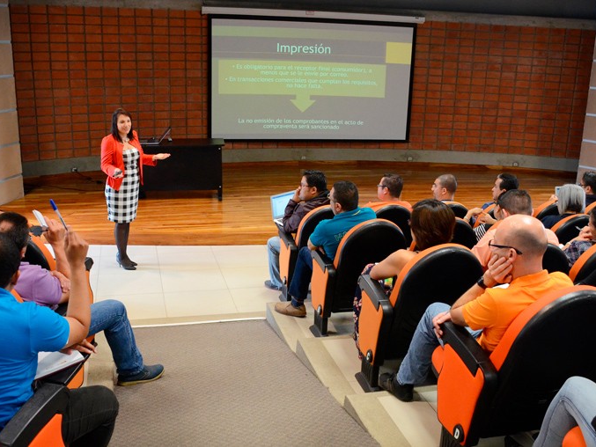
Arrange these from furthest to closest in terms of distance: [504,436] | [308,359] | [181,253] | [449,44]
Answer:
[449,44] → [181,253] → [308,359] → [504,436]

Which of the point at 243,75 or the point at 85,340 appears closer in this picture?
the point at 85,340

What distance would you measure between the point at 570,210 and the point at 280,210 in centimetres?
196

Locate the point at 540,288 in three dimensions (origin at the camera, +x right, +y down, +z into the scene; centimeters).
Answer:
(83, 22, 223)

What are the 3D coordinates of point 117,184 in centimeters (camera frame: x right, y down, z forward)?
(-143, -31, 515)

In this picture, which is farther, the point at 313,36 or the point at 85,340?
the point at 313,36

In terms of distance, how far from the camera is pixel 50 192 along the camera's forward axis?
792 cm

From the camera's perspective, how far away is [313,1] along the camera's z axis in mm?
9096

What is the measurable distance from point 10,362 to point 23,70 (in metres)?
7.02

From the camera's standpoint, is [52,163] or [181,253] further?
[52,163]

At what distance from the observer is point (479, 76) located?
983cm

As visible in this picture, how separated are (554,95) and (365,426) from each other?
8563 millimetres

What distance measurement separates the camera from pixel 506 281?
7.67 feet

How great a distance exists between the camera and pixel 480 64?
978 centimetres

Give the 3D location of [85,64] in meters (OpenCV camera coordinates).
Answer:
(-2.74, -2.06, 8.39)

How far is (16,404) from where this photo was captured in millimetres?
1988

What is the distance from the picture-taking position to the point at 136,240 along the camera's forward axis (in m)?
6.09

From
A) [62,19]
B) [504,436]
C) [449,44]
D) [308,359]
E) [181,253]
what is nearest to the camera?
[504,436]

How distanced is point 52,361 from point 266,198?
566 centimetres

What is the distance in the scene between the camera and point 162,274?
17.1 ft

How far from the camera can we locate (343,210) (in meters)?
3.77

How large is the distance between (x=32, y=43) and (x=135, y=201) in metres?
3.96

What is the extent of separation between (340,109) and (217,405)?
720cm
